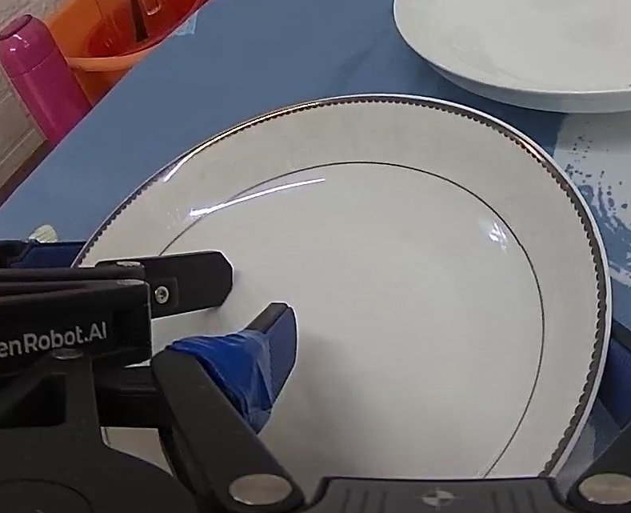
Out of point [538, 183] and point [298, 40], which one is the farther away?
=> point [298, 40]
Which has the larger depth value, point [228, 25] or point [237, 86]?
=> point [228, 25]
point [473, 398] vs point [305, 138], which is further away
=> point [305, 138]
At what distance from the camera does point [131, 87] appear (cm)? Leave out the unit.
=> 35.7
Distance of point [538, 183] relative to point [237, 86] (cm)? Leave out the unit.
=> 20.3
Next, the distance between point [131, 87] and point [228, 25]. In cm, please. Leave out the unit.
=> 7.6
